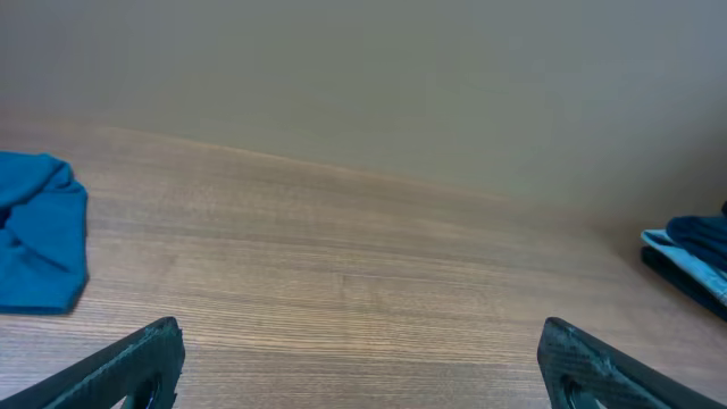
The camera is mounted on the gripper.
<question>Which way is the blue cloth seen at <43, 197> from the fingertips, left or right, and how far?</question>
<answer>left 31.4 centimeters</answer>
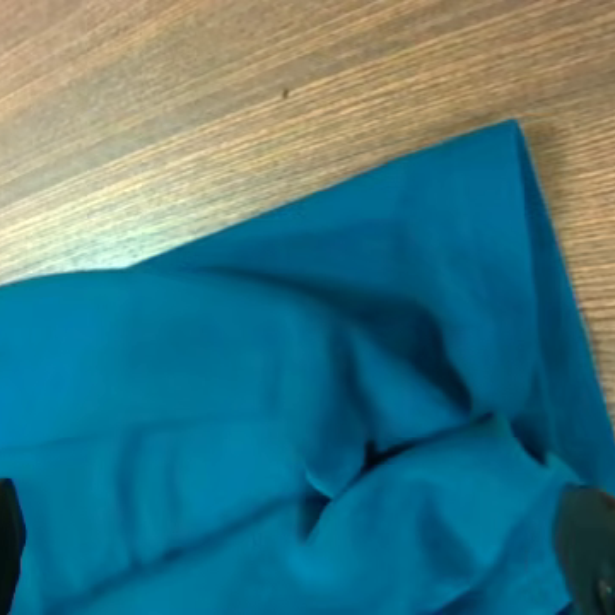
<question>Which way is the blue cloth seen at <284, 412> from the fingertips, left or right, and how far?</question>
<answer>left 0.7 centimeters</answer>
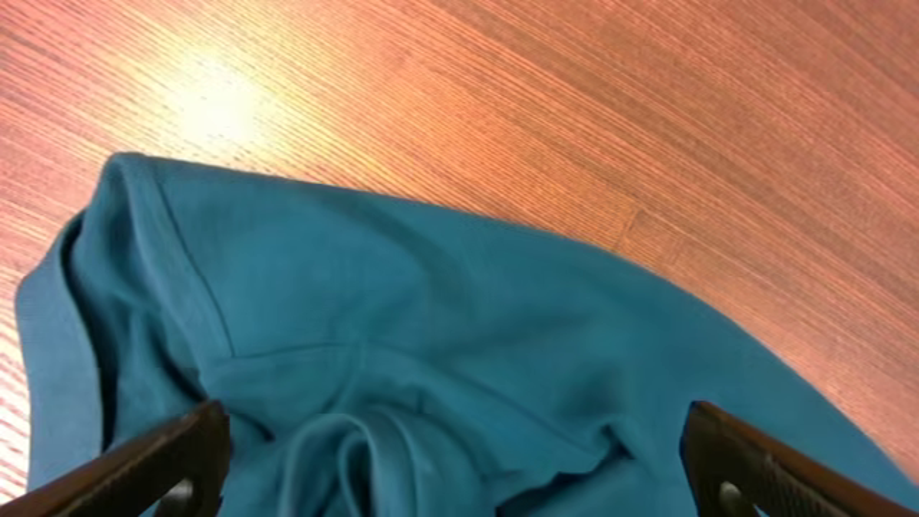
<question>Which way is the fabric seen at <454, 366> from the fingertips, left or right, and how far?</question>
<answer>left 0.3 centimeters</answer>
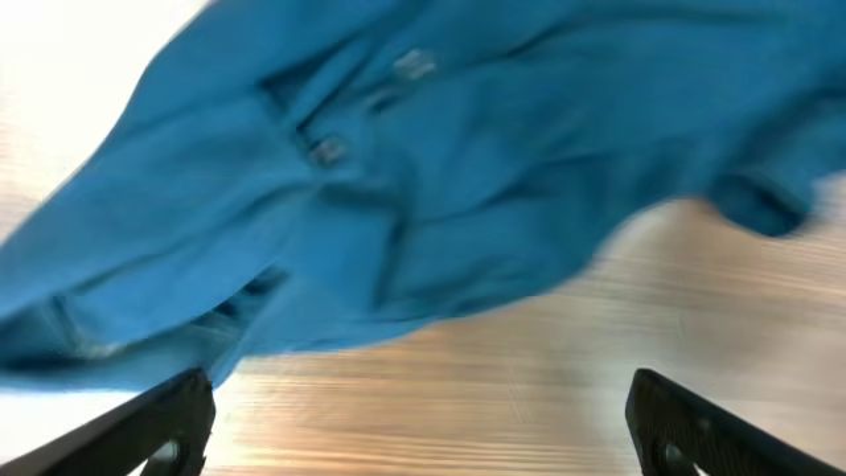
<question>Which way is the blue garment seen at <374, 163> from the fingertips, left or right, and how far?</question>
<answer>left 2.3 centimeters</answer>
